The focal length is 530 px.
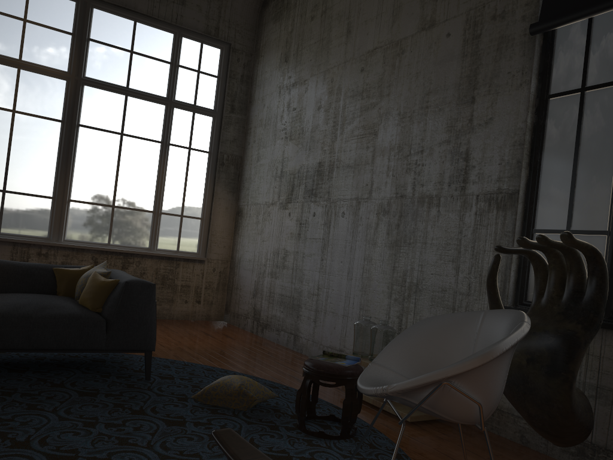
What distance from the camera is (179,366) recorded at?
5.03 m

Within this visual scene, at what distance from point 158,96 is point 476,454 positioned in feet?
21.2

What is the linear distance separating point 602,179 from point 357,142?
2796 mm

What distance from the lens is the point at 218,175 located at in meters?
8.28

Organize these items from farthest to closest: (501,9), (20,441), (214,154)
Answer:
1. (214,154)
2. (501,9)
3. (20,441)

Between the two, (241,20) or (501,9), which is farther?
(241,20)

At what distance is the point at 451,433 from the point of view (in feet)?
12.9

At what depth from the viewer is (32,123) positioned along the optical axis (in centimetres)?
694

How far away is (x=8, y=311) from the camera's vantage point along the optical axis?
13.0 ft

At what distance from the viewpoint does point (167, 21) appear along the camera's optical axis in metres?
7.76

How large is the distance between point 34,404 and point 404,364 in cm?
245

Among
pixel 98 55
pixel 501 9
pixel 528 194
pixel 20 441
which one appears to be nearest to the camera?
pixel 20 441

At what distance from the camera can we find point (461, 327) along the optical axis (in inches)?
118

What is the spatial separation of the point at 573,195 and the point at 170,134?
5.85m

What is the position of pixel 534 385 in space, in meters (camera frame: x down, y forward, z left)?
(0.81, 3.13, -1.35)

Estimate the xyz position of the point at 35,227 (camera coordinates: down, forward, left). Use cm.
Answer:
(-25, 702, 359)

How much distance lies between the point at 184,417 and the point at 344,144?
144 inches

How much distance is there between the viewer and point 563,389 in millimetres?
2980

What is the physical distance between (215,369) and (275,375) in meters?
0.58

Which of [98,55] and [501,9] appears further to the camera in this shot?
[98,55]

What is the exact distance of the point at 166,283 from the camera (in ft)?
26.0

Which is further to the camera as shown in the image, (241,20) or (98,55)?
(241,20)

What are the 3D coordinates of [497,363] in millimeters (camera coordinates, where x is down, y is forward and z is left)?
(526, 2393, -863)
